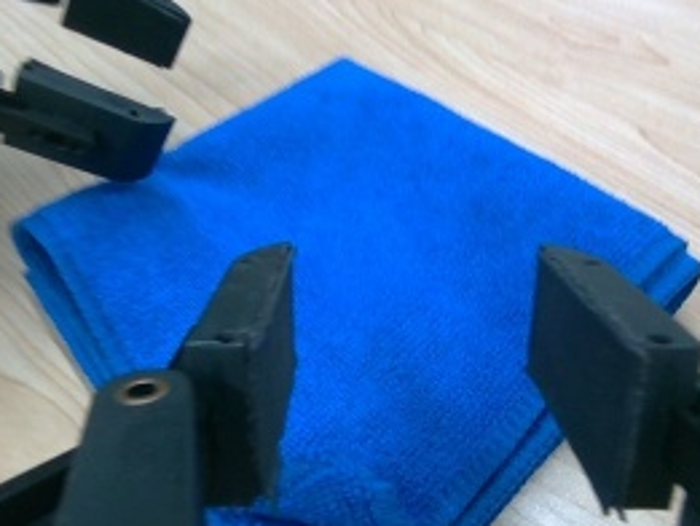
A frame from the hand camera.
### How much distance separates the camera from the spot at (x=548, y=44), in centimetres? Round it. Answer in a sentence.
In this image, the depth of the spot at (x=548, y=44) is roughly 27 cm.

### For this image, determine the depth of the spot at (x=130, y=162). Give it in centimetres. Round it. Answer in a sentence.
The camera is separated from the spot at (x=130, y=162) by 17 cm.

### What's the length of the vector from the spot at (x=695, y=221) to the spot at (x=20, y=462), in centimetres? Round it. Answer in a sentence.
The spot at (x=695, y=221) and the spot at (x=20, y=462) sit about 22 cm from each other.

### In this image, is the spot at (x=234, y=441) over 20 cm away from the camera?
no

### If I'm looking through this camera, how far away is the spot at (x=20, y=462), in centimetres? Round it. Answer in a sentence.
The spot at (x=20, y=462) sits 16 cm from the camera.

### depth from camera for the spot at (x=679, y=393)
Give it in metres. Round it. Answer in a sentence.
Along the camera's viewing axis, the spot at (x=679, y=393) is 0.07 m out.

